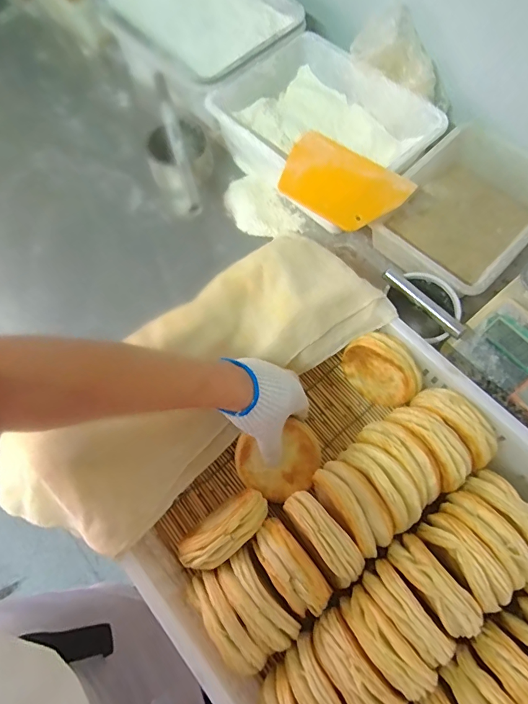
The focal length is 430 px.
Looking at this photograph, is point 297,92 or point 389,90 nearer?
point 389,90

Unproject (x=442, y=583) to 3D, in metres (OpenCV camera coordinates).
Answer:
(0.176, 0.227, 0.422)

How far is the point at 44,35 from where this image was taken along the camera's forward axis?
1099 mm

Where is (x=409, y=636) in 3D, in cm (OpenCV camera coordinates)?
(14.1, 27.5, 41.5)

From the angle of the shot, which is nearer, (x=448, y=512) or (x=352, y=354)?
(x=448, y=512)

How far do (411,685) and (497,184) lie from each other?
728 millimetres

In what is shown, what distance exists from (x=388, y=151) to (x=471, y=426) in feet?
1.747

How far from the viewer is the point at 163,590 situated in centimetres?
45.2

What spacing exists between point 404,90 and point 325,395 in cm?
55.3

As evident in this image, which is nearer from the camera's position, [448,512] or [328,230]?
[448,512]

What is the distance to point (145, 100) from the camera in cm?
91.7

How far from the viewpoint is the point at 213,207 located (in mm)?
765

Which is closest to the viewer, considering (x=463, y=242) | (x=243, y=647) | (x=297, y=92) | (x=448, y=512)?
(x=243, y=647)

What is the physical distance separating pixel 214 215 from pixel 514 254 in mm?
485

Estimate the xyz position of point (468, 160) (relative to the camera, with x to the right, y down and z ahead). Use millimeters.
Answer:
(353, -331, 740)

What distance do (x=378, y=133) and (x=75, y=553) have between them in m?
1.398

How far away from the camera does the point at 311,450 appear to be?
1.749 ft

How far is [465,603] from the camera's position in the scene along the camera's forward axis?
0.411m

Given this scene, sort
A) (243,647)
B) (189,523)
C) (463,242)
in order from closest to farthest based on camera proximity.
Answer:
(243,647)
(189,523)
(463,242)

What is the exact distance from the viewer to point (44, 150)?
89.7 cm

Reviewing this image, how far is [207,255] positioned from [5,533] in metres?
1.251

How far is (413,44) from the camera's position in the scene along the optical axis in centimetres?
72.0

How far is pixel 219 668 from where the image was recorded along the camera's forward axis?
437mm
